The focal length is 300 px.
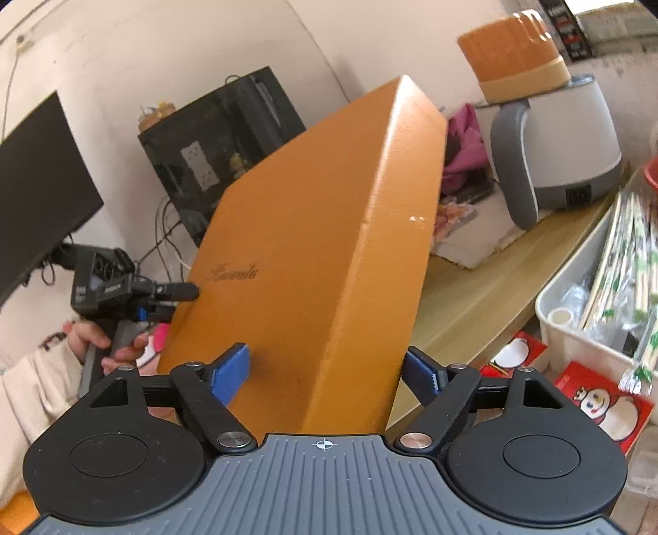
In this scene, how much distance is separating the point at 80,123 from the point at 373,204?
1.02 metres

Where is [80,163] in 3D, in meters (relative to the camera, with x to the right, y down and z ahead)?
(-0.574, -0.264, 0.516)

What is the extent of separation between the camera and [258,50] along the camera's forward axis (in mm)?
765

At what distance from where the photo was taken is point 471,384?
8.0cm

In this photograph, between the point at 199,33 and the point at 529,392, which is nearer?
the point at 529,392

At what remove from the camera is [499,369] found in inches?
7.26

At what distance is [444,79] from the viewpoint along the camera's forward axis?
0.50 m

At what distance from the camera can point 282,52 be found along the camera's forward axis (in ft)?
2.59

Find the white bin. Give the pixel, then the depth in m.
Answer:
[568, 325], 0.156 m

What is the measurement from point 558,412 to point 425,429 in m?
0.04

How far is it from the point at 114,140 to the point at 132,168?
11.8 centimetres

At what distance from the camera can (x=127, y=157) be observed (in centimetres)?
70.9

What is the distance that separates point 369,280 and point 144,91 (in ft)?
3.19

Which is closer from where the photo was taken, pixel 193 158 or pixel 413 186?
pixel 413 186

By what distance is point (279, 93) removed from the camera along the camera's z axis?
0.66 metres

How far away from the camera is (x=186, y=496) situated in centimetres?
3.9

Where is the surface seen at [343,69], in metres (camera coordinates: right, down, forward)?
(0.056, -0.648, 0.811)

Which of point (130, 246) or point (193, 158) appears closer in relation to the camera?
point (193, 158)

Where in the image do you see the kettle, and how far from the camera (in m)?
(555, 152), 0.220 m
